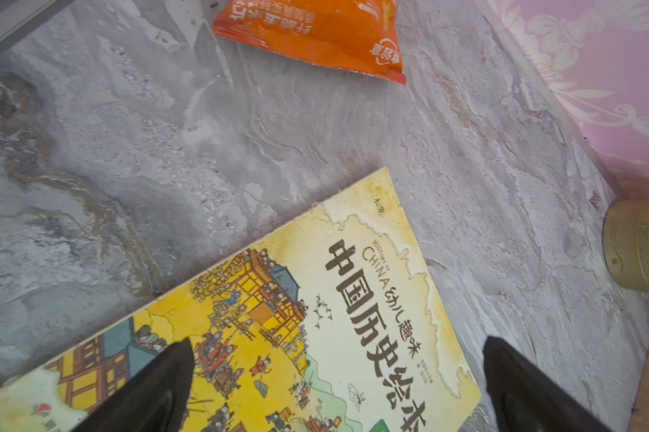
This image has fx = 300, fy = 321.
How far up or down in the gripper frame must the TCP shift to be aligned with the book at (334,370)?
Nudge it 10.5 centimetres down.
In which direction and by how much should the end effector translate sideways to align with the book at (334,370)?
That's 0.3 centimetres to the left.
What's the remaining forward stroke to the book at (334,370)?
The book at (334,370) is 6.3 centimetres ahead.
